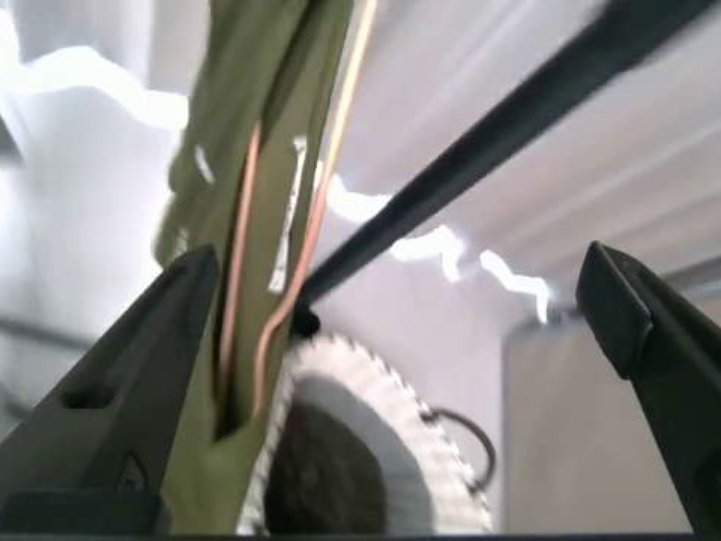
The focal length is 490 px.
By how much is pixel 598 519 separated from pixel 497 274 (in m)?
0.729

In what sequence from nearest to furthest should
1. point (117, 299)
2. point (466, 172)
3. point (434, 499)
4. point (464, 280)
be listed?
point (466, 172) → point (434, 499) → point (117, 299) → point (464, 280)

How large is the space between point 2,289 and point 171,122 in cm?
53.8

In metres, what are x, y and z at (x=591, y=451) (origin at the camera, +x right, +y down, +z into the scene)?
(0.562, 0.440, 1.155)

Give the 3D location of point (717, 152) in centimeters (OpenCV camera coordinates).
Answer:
(78.9, -26.1, 104.2)

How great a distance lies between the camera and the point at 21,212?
0.990m

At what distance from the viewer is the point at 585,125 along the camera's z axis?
3.408 feet

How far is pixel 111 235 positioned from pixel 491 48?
87.8cm

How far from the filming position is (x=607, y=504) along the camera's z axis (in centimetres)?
107.6

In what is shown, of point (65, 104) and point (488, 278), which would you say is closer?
point (65, 104)

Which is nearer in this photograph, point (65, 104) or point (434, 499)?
point (434, 499)

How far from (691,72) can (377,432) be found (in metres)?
0.893

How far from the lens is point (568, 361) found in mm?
1311

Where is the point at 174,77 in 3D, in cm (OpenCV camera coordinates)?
(-44.2, -46.2, 115.0)

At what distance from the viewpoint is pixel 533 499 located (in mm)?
1228

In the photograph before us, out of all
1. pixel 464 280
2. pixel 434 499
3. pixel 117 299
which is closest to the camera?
pixel 434 499

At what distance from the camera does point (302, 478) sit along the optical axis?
101.0cm

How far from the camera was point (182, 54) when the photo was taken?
42.38 inches

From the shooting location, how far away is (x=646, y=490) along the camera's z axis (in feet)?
3.351

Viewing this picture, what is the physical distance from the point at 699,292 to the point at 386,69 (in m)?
0.896

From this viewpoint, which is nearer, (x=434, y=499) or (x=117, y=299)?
(x=434, y=499)

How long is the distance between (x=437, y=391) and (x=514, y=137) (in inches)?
47.91

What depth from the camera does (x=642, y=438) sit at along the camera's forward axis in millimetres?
1073
